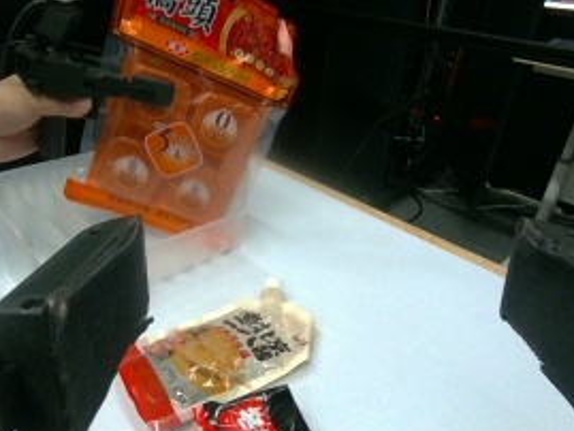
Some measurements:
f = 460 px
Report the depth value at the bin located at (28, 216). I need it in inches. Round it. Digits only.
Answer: 18
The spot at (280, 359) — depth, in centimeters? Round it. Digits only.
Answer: 37
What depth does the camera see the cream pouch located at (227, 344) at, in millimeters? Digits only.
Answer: 366
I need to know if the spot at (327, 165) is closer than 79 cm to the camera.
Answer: no
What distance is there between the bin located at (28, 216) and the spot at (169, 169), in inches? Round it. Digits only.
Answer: 6
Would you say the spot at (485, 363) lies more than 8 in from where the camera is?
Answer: yes
